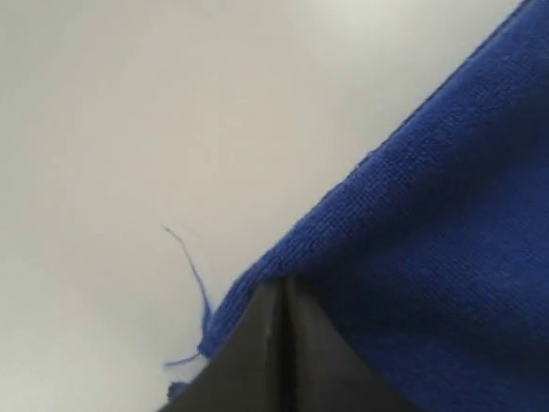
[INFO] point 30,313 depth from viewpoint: 6 inches.
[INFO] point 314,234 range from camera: 5 inches.
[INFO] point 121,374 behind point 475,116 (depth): 1 inch.
